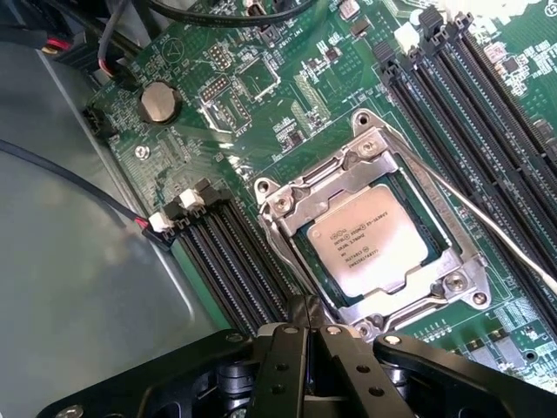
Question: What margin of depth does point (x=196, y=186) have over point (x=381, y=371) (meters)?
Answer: 0.092 m

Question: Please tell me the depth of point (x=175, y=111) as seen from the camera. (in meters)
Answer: 0.173 m

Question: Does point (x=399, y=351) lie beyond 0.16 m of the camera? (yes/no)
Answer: No

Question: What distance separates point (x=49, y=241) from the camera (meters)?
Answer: 0.129 m

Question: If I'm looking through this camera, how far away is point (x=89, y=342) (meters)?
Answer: 0.120 m

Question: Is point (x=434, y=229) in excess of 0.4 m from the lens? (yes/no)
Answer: No

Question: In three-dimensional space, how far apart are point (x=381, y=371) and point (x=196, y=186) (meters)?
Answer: 0.126 m

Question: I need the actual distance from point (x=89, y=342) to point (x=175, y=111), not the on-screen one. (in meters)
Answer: 0.112 m

